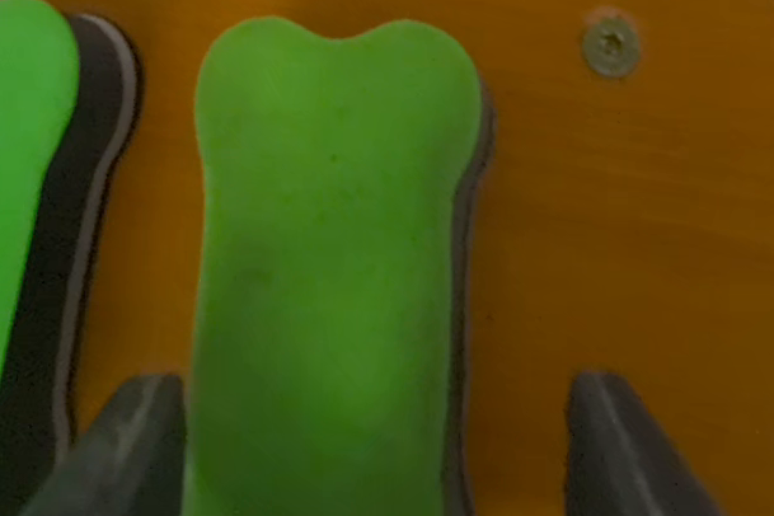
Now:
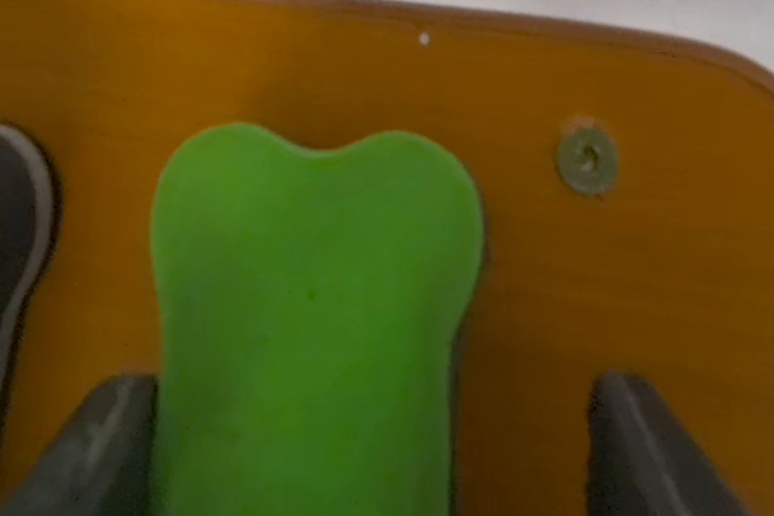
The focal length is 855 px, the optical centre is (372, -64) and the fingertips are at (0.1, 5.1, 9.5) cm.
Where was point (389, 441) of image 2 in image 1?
[400, 281]
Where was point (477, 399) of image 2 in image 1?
[480, 251]
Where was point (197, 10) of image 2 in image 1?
out of view
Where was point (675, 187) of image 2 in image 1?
[690, 73]
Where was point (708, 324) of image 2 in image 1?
[717, 195]
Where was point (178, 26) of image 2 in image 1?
out of view
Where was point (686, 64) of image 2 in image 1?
out of view
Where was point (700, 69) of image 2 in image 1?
out of view
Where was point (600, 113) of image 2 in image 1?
[624, 6]
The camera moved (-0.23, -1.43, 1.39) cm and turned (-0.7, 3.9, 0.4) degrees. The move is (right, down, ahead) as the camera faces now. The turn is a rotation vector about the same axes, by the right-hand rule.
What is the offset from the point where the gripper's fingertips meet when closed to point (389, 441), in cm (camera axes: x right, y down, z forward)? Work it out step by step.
Same point in image 1: (400, 281)
Lens distortion: small
With the camera's turn undone = (400, 281) rotated by (0.7, -3.9, -0.4) degrees = (344, 269)
Disparity in y = 269 - 441 = -172 px
Pixels from centre = 269 - (-64) = 333 px
Depth = (focal length · move down - pixels from centre · move ahead) / disparity = (855 · (-1.43) - 333 · 1.39) / (-172) = (-1222.65 - 462.87) / (-172) = -1685.52 / (-172) = 9.8 cm
Right of the camera ≈ 0.2 cm
Down from the camera ≈ 5.4 cm
From the fingertips = (right, down, depth) - fingertips = (0.2, 5.4, 9.8) - (0.1, 5.1, 9.5) = (0.1, 0.3, 0.3) cm
Would closing now pinch that exact spot? yes
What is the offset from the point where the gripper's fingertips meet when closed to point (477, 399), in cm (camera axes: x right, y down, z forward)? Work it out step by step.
Same point in image 1: (480, 251)
Lens distortion: small
With the camera's turn undone = (480, 251) rotated by (0.7, -3.9, -0.4) degrees = (423, 237)
Disparity in y = 237 - 399 = -162 px
Pixels from centre = 237 - (-64) = 301 px
Depth = (focal length · move down - pixels from centre · move ahead) / disparity = (855 · (-1.43) - 301 · 1.39) / (-162) = (-1222.65 - 418.39) / (-162) = -1641.04 / (-162) = 10.1 cm
Right of the camera ≈ 1.2 cm
Down from the camera ≈ 5.1 cm
From the fingertips = (right, down, depth) - fingertips = (1.2, 5.1, 10.1) - (0.1, 5.1, 9.5) = (1.1, 0.0, 0.6) cm
Would closing now pinch that exact spot? maybe
